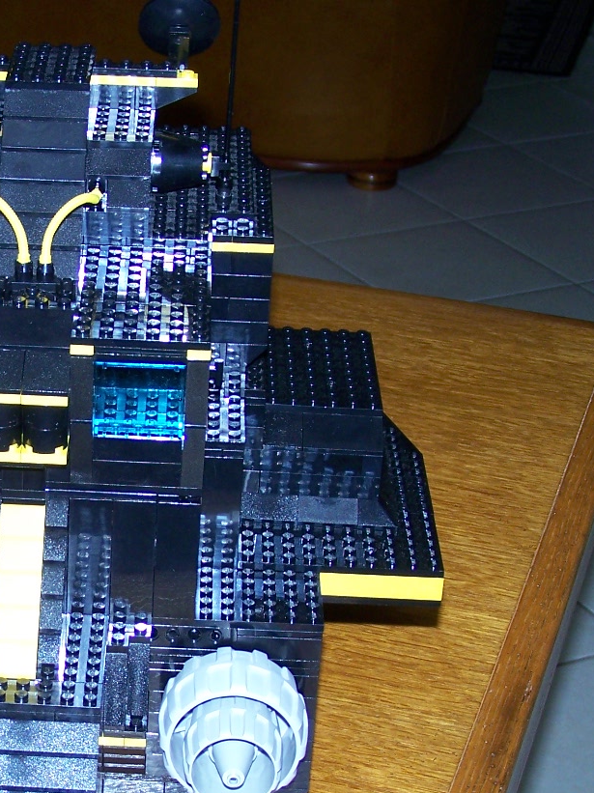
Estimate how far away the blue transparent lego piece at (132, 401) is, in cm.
79.0
